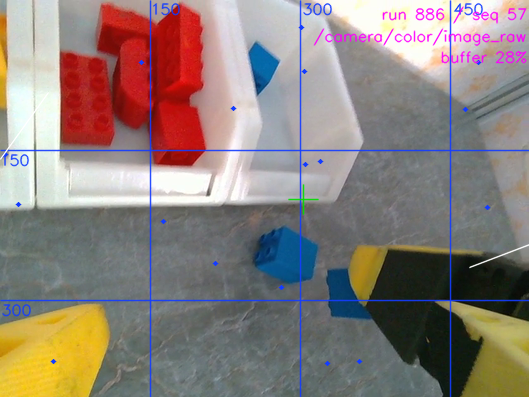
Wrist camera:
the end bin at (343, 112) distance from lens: 0.296 m
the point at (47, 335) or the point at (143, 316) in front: The point at (47, 335)
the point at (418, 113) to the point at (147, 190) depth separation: 0.336 m
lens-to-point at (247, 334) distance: 0.254 m
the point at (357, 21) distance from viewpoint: 0.532 m
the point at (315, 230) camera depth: 0.330 m
